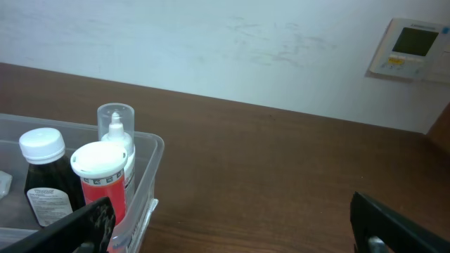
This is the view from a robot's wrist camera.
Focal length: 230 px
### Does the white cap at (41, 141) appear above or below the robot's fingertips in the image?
The white cap at (41, 141) appears above the robot's fingertips in the image.

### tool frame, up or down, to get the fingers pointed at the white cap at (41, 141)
It's down in the gripper's frame.

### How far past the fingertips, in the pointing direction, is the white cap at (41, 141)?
I'd say 9.5 cm.

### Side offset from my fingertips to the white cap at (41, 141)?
Something like 15.4 cm left.

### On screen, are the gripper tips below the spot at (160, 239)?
No.

